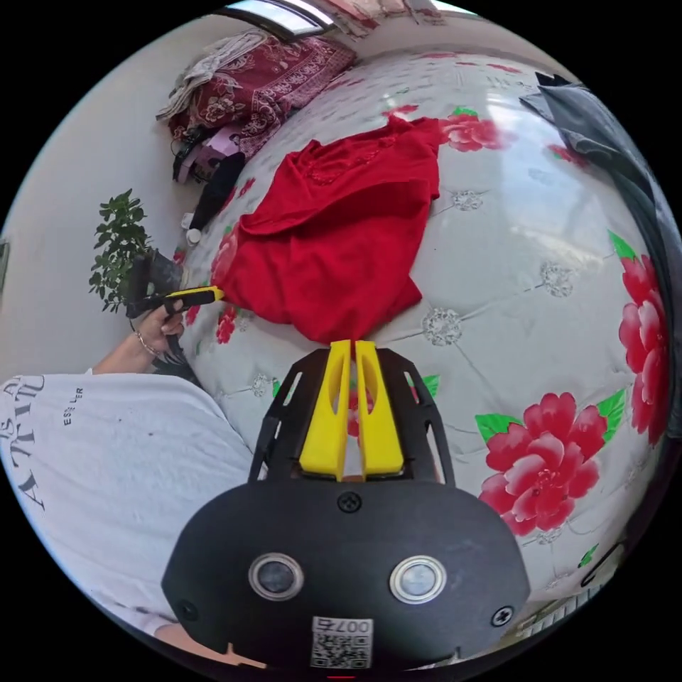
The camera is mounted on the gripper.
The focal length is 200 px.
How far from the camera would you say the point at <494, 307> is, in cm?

The distance from the camera to the point at <494, 307> is 13.9 cm.

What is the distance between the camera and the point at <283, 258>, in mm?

The z-distance from the camera to the point at <283, 258> is 272 mm.

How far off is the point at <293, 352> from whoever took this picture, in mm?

The z-distance from the camera to the point at <293, 352> is 250 mm.

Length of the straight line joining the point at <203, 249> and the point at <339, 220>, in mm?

The actual distance between the point at <203, 249> and the point at <339, 220> is close to 646 mm.

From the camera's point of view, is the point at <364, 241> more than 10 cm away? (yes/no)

Yes.

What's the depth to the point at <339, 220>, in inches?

Measured from the camera, the point at <339, 220> is 8.9 in away.

